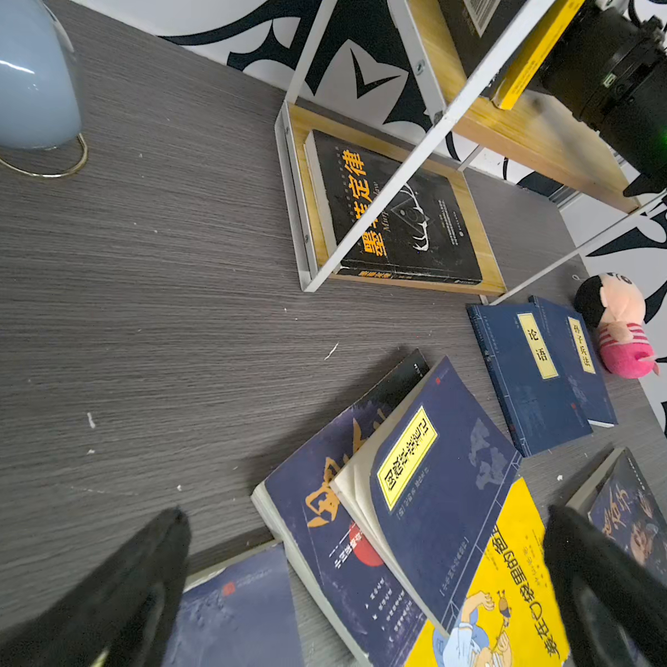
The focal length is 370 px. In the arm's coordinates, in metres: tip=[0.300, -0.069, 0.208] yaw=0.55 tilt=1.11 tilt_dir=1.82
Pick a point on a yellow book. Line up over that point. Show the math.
Yellow book: at (508, 631)
Where the gripper would land: (201, 557)
Gap right in the picture ≈ 0.267 m
Gap up in the picture ≈ -0.051 m
Picture right, in the arm's axes = (cos(yaw), sin(yaw)) = (cos(0.55), sin(0.55)) = (0.853, 0.523)
Picture up, in the arm's axes = (-sin(yaw), cos(yaw)) = (-0.523, 0.853)
Move = gap right · picture right + gap up · picture up = 0.267 · (0.853, 0.523) + (-0.051) · (-0.523, 0.853) = (0.254, 0.096) m
Target = tip + move = (0.300, -0.069) + (0.254, 0.096) = (0.554, 0.027) m
Distance to move = √(0.254² + 0.096²) = 0.272 m
Lined up before the move (within 0.02 m)? 0.272 ≥ 0.02, so no
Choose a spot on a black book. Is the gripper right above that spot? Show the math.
Black book: at (416, 244)
Where the gripper would land: (201, 557)
Gap right in the picture ≈ 0.154 m
Gap up in the picture ≈ 0.274 m
Picture right, in the arm's axes = (cos(yaw), sin(yaw)) = (cos(0.55), sin(0.55)) = (0.853, 0.523)
Picture up, in the arm's axes = (-sin(yaw), cos(yaw)) = (-0.523, 0.853)
Move = gap right · picture right + gap up · picture up = 0.154 · (0.853, 0.523) + 0.274 · (-0.523, 0.853) = (-0.012, 0.314) m
Target = tip + move = (0.300, -0.069) + (-0.012, 0.314) = (0.288, 0.245) m
Distance to move = √((-0.012)² + 0.314²) = 0.314 m
Lined up (within 0.02 m)? 0.314 ≥ 0.02, so no
